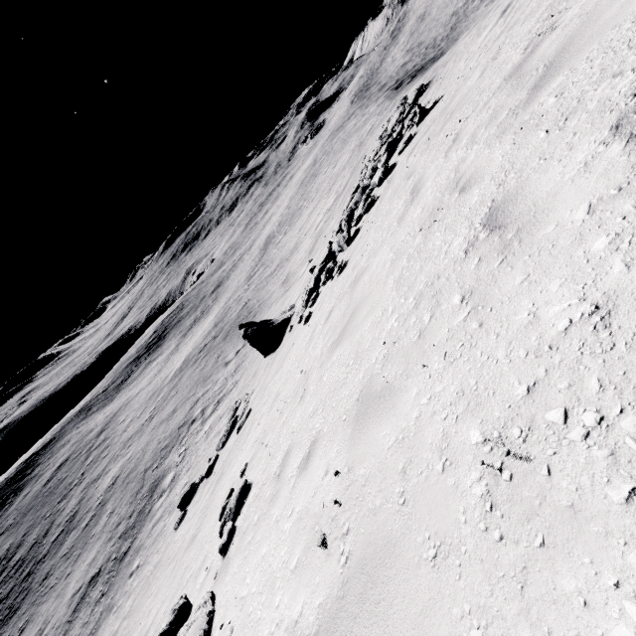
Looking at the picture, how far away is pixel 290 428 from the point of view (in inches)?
225

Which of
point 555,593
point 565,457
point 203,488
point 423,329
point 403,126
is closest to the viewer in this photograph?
point 555,593

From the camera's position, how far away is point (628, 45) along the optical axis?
2574mm

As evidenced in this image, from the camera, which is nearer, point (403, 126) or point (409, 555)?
point (409, 555)

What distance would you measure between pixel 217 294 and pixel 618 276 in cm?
5722

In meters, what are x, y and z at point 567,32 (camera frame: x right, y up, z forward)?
(3.17, 3.62, 4.03)

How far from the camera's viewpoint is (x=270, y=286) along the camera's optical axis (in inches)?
1155

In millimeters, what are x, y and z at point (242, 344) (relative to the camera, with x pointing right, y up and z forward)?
(-5769, -2025, 24453)

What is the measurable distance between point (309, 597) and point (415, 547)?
1.21 m

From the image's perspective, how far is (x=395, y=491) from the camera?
2.18m

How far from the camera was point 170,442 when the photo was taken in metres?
22.0

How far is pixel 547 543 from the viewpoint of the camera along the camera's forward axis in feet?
4.03

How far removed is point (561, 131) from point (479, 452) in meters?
2.79

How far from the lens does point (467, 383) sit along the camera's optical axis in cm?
210

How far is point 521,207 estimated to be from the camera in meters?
2.65

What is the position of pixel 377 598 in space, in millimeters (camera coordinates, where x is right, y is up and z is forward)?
(339, -1611, 1825)

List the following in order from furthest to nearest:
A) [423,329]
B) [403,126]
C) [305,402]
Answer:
[403,126]
[305,402]
[423,329]

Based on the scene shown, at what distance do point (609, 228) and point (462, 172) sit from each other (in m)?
3.19

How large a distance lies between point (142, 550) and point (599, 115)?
21035 millimetres

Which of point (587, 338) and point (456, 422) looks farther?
point (456, 422)

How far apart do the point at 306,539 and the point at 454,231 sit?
3525mm

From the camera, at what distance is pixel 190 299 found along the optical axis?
225 ft
